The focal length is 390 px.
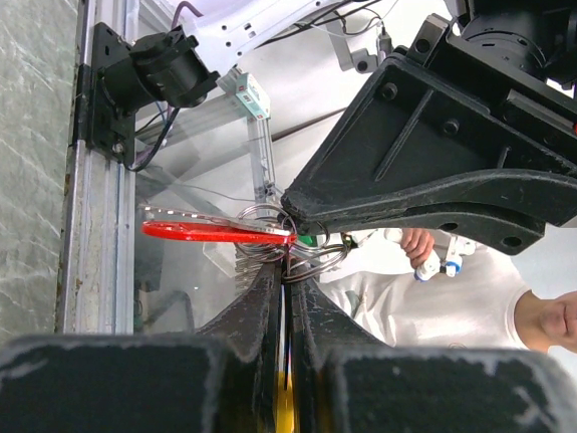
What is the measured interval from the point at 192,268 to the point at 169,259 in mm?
54

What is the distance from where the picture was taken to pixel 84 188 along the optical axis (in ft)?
1.478

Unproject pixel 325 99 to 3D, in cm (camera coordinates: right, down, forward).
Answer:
(13.1, -41.0, 138.0)

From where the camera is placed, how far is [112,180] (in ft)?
1.616

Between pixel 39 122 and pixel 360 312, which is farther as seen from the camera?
pixel 360 312

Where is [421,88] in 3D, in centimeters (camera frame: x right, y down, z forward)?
(5.4, -5.1, 15.7)

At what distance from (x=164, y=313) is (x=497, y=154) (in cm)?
47.0

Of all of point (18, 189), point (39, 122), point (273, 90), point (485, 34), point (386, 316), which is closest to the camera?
point (485, 34)

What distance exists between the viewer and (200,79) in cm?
47.0

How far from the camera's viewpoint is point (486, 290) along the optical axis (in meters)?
1.002

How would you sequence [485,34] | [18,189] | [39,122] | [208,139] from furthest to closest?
[208,139] → [39,122] → [18,189] → [485,34]

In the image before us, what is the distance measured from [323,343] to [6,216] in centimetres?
39.2

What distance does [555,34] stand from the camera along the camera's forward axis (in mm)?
217

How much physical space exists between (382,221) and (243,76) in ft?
2.796

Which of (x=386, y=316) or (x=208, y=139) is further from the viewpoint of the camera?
(x=386, y=316)

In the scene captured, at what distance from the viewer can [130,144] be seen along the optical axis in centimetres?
52.8

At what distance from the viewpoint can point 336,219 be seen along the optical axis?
0.464 feet

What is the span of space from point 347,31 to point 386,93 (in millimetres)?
767

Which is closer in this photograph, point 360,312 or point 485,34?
point 485,34

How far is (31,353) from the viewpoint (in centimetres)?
3.2

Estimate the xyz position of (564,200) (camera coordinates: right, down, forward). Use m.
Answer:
(0.106, -0.006, 0.149)

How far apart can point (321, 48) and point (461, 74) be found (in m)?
1.062

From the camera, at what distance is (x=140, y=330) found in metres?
0.478
